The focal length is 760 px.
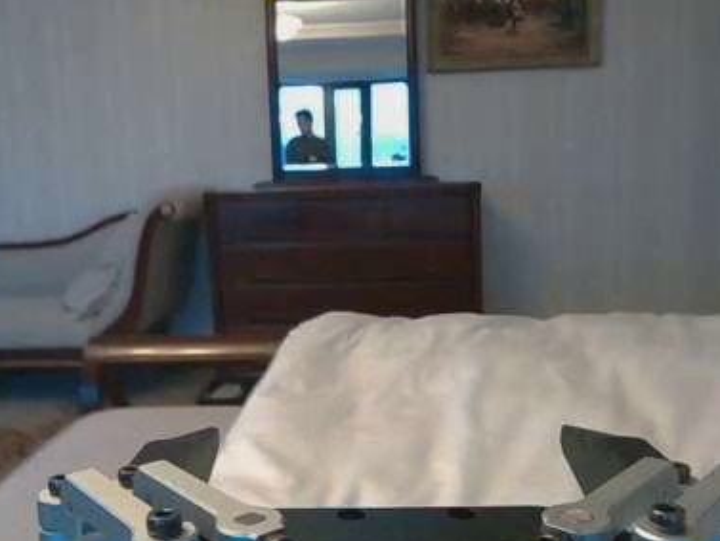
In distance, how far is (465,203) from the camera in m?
3.096

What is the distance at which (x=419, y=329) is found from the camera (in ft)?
4.984

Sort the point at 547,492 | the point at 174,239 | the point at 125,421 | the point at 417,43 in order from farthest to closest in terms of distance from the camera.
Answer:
the point at 417,43 → the point at 174,239 → the point at 125,421 → the point at 547,492

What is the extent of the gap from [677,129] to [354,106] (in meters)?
1.502

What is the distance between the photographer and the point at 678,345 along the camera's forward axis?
1.356 m

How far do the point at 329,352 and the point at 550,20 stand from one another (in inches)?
102.94

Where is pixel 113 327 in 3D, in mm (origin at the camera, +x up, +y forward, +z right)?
(-227, 2978, -980)

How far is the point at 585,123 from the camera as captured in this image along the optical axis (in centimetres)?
351.5

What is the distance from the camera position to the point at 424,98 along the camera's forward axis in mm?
3520

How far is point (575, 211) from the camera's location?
3.574 meters

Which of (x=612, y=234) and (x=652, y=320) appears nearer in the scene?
(x=652, y=320)

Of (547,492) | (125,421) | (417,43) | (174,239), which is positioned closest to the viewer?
(547,492)

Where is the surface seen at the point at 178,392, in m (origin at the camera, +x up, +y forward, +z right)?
(-0.506, 3.114, -0.754)

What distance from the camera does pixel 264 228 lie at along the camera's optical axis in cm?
314.6

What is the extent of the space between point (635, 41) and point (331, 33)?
1393mm

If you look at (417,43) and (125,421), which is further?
(417,43)

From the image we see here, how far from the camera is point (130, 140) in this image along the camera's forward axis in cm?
358.6

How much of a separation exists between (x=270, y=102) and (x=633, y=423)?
9.302 feet

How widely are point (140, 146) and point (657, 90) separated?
2438mm

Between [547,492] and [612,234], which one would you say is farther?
[612,234]

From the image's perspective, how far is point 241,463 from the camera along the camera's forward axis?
83.8cm

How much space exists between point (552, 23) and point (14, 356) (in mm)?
2740

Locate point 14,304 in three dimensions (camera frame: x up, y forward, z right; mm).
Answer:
(-149, 3243, -1502)
